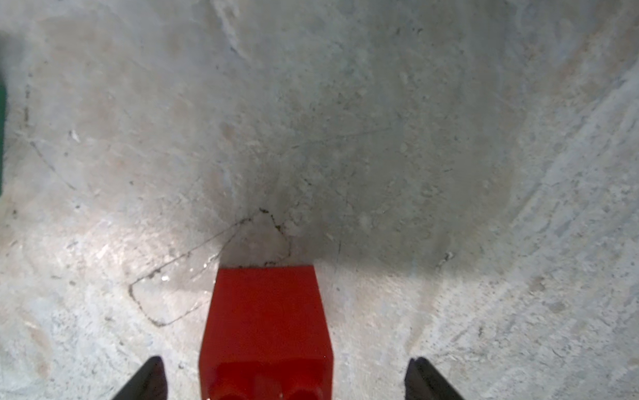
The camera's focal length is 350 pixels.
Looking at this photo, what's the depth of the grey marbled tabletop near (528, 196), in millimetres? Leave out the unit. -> 124
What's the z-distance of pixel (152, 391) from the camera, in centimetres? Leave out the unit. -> 8.3
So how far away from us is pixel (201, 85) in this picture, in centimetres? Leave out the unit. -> 9.4
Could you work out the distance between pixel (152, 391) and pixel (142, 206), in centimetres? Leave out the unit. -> 4.8
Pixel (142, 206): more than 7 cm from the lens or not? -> Yep
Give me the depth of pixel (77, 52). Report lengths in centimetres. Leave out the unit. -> 8.6
